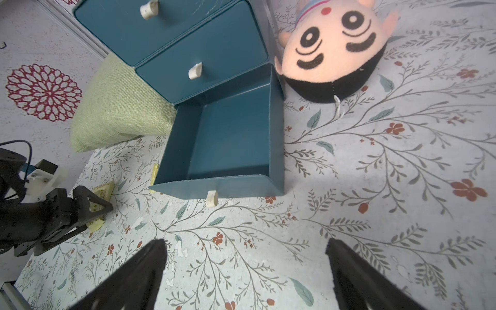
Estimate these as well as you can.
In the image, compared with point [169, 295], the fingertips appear higher.
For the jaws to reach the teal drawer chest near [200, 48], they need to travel 6 centimeters to the left, 10 centimeters up and 19 centimeters forward.
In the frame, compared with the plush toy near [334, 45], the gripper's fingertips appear lower.
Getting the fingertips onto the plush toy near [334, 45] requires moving 9 centimeters to the right, 10 centimeters up and 15 centimeters forward.
